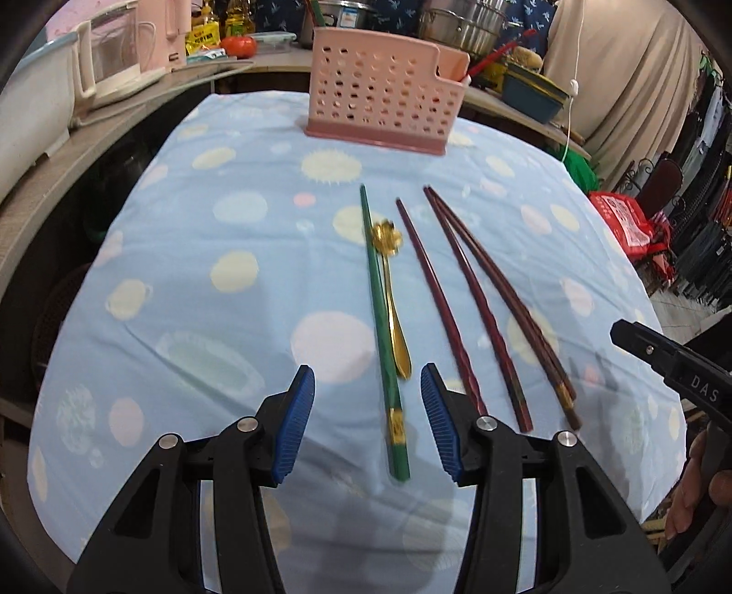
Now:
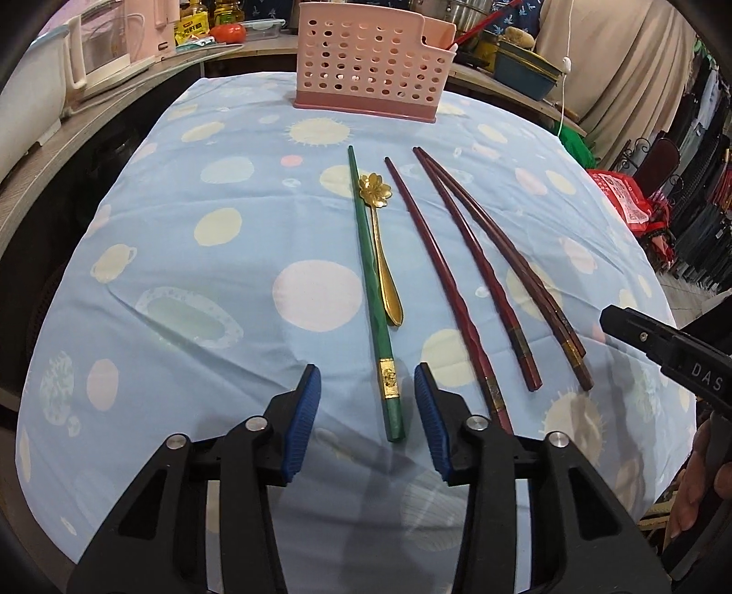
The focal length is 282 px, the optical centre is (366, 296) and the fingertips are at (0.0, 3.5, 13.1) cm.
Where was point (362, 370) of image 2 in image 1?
[372, 418]
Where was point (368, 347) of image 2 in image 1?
[379, 398]
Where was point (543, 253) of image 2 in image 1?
[543, 298]
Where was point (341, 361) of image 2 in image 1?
[353, 409]
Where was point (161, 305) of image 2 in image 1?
[182, 351]
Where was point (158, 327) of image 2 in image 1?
[180, 372]
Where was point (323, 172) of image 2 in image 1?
[336, 214]
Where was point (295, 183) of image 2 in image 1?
[309, 226]
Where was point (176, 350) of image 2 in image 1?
[200, 396]
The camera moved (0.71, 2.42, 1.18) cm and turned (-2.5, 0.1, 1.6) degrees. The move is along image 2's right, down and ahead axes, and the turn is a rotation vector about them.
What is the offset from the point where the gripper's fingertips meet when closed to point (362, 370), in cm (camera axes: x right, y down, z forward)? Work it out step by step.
Same point in image 1: (372, 418)
Lens distortion: too large to triangulate
Depth by eye ≈ 13.3 cm
Right of the camera = (x − centre x) × depth ÷ focal length = (362 − 366) × 13.3 ÷ 282 = -0.2 cm
Down from the camera = (y − centre y) × depth ÷ focal length = (370 − 296) × 13.3 ÷ 282 = 3.5 cm
From the fingertips = (right, down, depth) − fingertips = (-0.2, 3.5, 13.3) − (0.0, 3.5, 13.1) = (-0.2, 0.0, 0.2) cm
Is that point where the fingertips would close? yes
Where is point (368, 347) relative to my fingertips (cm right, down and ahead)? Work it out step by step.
Same point in image 1: (379, 398)
Lens distortion: too large to triangulate
Depth by eye ≈ 13.9 cm
Right of the camera = (x − centre x) × depth ÷ focal length = (368 − 366) × 13.9 ÷ 282 = 0.1 cm
Down from the camera = (y − centre y) × depth ÷ focal length = (347 − 296) × 13.9 ÷ 282 = 2.5 cm
From the fingertips = (right, down, depth) − fingertips = (0.1, 2.5, 13.9) − (0.0, 3.5, 13.1) = (0.1, -1.0, 0.8) cm
Is that point where the fingertips would close? maybe
